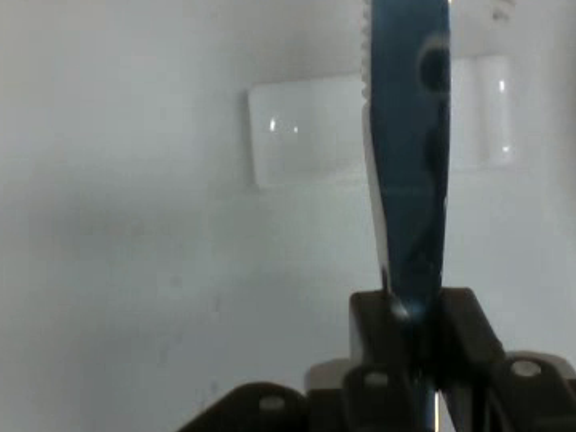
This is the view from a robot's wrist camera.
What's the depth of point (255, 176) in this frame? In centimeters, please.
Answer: 28.6 cm
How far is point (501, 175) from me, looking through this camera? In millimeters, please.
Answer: 283 mm
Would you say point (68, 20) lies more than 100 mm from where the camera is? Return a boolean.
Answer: true
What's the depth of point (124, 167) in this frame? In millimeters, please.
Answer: 304 mm
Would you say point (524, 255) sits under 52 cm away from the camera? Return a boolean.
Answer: true
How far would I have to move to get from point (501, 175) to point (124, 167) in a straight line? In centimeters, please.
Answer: 11.6 cm
